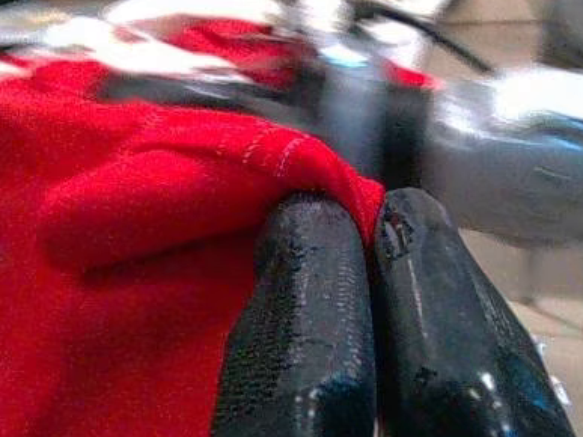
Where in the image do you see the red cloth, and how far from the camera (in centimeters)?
[45, 299], 12.1 centimeters

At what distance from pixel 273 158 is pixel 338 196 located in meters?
0.01

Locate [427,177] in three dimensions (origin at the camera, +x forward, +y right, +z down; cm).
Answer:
(21.7, 4.8, -1.5)

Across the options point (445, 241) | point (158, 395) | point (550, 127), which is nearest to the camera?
point (445, 241)

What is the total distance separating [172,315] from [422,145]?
13.3cm

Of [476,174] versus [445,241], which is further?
[476,174]

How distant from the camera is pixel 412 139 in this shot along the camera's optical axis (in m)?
0.21

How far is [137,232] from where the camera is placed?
0.326 ft

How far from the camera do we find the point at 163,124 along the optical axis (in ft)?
0.35

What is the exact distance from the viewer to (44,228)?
0.10 m

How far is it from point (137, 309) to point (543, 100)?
0.523 feet

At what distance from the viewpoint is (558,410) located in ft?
0.20

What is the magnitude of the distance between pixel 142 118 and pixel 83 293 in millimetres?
34

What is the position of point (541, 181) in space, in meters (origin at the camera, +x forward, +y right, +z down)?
(0.204, 0.085, -0.012)

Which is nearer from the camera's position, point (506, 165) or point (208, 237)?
point (208, 237)

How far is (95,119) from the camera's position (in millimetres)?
127

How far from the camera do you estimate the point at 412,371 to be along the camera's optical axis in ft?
0.20

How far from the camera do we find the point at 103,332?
0.11 m
